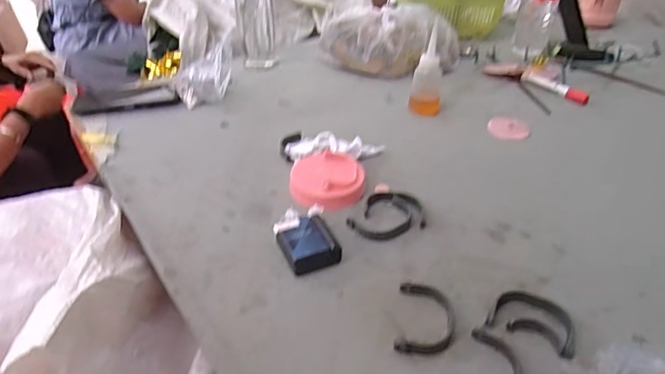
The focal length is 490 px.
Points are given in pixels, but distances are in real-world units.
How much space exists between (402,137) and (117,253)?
419mm

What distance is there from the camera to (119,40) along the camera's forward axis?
1.805m

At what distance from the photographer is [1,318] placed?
0.464 meters

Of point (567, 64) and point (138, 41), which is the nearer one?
point (567, 64)

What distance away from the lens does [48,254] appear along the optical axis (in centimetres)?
54.5

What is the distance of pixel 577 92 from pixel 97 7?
1603 millimetres

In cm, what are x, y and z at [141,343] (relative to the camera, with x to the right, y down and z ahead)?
(-20.1, 16.4, 50.9)

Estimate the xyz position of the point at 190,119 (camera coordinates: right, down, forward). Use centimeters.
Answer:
(-22.5, -10.6, 76.5)

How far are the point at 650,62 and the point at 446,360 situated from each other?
30.49 inches

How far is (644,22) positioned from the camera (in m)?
2.112

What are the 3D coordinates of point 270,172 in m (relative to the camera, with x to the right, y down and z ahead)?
(-0.083, -0.020, 0.650)

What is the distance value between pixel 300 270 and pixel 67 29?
1.715 metres

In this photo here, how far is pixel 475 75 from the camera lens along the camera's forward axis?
0.886m

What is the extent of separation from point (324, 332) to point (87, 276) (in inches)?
8.88

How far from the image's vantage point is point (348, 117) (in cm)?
76.6

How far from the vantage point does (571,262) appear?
52.0 cm

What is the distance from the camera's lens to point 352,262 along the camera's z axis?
52.3 cm

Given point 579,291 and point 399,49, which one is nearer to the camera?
point 579,291

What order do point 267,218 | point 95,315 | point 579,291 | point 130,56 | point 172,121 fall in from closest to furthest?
point 95,315, point 579,291, point 267,218, point 172,121, point 130,56

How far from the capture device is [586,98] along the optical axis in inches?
31.40

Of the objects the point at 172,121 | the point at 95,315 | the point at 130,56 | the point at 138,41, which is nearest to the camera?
the point at 95,315

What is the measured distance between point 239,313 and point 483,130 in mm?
467

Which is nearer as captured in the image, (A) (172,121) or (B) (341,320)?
(B) (341,320)
